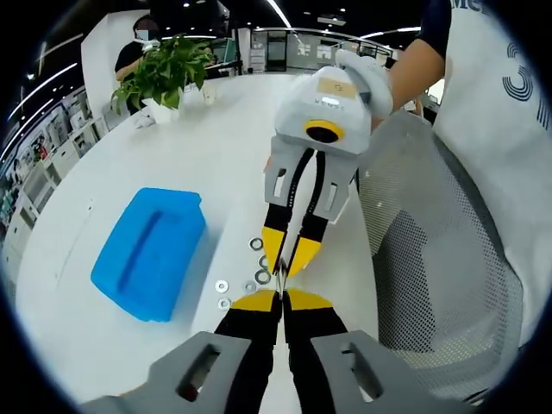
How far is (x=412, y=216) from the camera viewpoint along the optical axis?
21.9cm

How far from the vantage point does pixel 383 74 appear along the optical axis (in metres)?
0.088

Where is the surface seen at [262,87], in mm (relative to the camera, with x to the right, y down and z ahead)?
(-90, -694, 886)

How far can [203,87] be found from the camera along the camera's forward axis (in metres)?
0.579

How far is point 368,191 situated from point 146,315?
37.2 cm

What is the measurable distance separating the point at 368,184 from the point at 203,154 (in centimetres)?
35.4

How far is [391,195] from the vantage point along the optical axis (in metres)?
0.264

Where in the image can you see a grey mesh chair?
(431,249)

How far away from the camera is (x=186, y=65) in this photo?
15.65 inches

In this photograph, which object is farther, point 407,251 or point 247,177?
point 247,177

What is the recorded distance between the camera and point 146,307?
0.386ft

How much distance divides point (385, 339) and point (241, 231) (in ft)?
0.799

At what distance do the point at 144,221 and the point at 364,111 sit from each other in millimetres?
313

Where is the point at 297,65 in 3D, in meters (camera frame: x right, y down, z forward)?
(0.651, -4.637, 4.610)

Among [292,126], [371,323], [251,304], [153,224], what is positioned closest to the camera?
[251,304]

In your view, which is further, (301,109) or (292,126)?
(292,126)

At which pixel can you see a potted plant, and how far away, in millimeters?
(167, 74), 345 millimeters

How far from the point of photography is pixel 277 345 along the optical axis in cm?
14.6

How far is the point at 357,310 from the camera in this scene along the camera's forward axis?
169 mm
